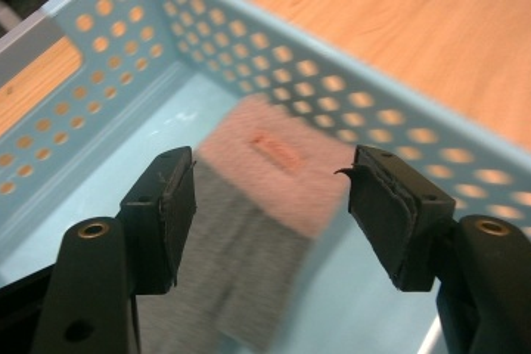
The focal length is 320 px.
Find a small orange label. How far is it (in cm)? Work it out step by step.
Location: (275, 149)
Opposite edges: (252, 135), (301, 166)
Size in pixels = sqrt((301 - 252)^2 + (166 - 135)^2) = 58 px
Physical size ≈ 3.3 cm
Depth = focal length * physical size / size in pixels = 320 * 3.3 / 58 = 18.2 cm
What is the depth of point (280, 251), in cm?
16.8
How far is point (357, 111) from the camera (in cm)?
15.3
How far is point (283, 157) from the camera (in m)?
0.17
